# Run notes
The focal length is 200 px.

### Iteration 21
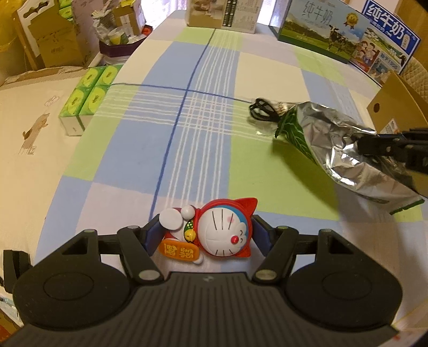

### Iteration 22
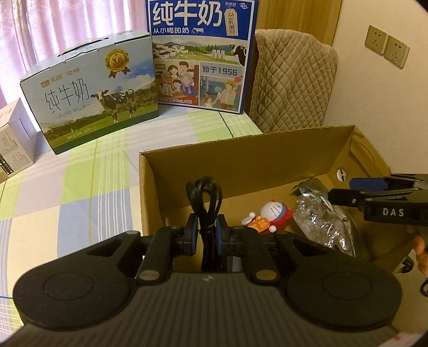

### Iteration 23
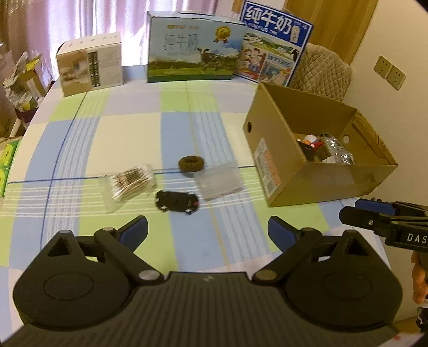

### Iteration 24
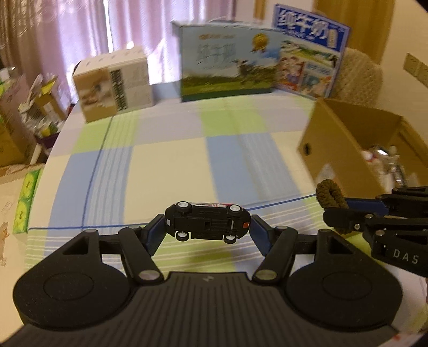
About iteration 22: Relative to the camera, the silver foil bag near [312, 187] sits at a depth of eleven inches.
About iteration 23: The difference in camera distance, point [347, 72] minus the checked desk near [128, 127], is thirteen inches.
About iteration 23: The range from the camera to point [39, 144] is twelve inches.
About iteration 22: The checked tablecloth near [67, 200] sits twelve inches from the camera.
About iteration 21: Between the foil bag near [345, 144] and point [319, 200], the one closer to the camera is the foil bag near [345, 144].
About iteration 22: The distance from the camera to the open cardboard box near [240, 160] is ten inches.
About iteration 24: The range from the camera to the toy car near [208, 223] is six inches.
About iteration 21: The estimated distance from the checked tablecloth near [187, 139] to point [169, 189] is three inches.
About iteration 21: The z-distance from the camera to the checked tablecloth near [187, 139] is nine inches.
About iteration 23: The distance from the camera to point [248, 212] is thirteen inches.
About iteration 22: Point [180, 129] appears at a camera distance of seventeen inches.
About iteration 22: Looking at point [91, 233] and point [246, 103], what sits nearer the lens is point [91, 233].
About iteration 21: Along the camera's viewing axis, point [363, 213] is eight inches out.
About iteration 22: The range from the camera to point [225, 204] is twelve inches.
